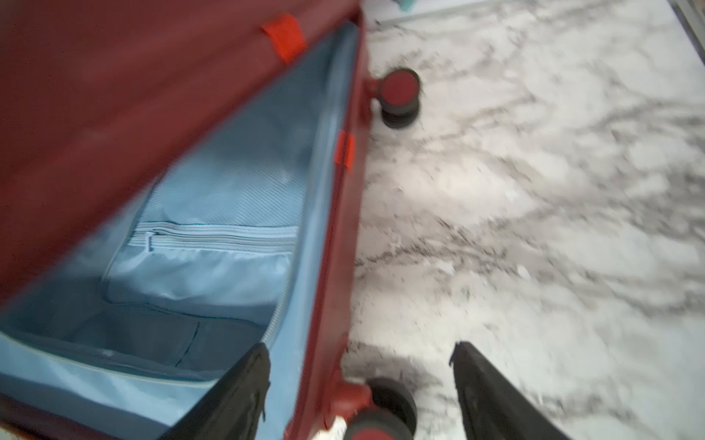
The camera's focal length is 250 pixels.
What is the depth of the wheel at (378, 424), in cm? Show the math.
Actual size ≈ 4.3 cm
Edges: (347, 424), (404, 424)
Size in the image = 404 - 347 = 57 px
Distance = focal length * actual size / size in the image = 250 * 4.3 / 57 = 18.9 cm
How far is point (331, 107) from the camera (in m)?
0.181
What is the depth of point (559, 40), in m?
0.336
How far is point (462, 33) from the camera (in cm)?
38.0
